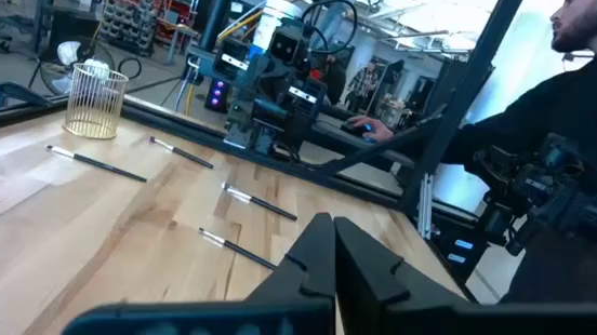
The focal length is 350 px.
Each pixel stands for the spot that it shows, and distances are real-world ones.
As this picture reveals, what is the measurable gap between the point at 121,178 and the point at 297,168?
282 millimetres

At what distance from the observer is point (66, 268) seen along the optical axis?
0.242m

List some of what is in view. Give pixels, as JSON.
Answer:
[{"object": "cup", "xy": [97, 98]}]

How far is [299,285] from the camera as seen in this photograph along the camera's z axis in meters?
0.063

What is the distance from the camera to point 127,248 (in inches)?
11.03

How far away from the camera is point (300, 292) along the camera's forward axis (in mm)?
61

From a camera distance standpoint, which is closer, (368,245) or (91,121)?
(368,245)

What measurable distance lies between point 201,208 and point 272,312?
34.9cm

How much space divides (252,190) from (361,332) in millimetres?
381

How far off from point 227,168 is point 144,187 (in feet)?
0.422

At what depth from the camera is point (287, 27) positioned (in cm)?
51.8

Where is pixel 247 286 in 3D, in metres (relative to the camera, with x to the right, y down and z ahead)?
(-0.043, 0.099, 0.291)

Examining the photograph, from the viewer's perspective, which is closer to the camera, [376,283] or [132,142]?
[376,283]

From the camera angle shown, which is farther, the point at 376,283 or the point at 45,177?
the point at 45,177

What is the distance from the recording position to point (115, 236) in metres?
0.287

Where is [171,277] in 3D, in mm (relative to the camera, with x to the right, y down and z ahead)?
(-98, 85, 270)

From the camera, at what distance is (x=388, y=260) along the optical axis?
74 mm

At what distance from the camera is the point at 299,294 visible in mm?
60
